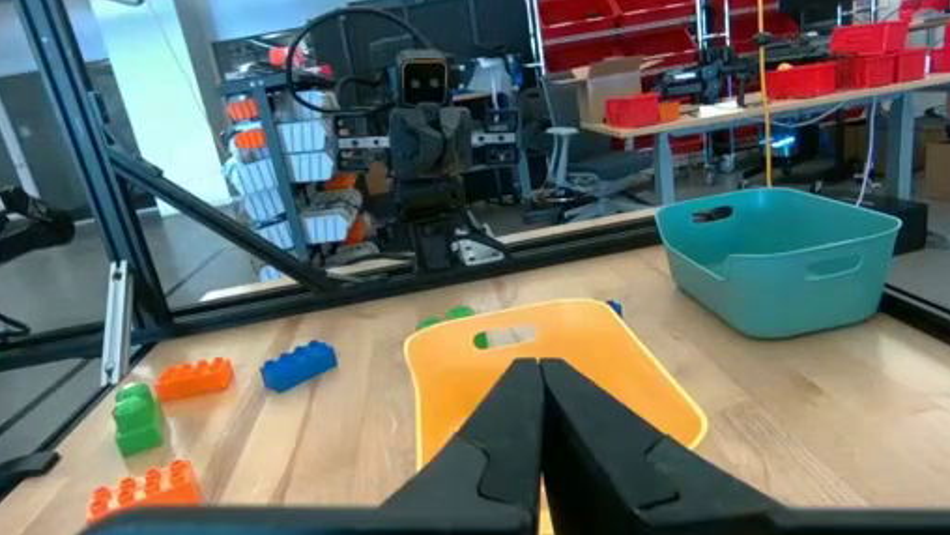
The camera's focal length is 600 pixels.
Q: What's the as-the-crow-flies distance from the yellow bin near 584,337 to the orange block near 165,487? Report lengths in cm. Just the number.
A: 29.2
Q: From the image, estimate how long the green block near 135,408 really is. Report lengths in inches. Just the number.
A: 2.2
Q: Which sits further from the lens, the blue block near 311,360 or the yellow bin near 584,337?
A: blue block
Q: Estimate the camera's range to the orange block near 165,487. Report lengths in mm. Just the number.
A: 388
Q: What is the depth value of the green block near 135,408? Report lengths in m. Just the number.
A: 0.475
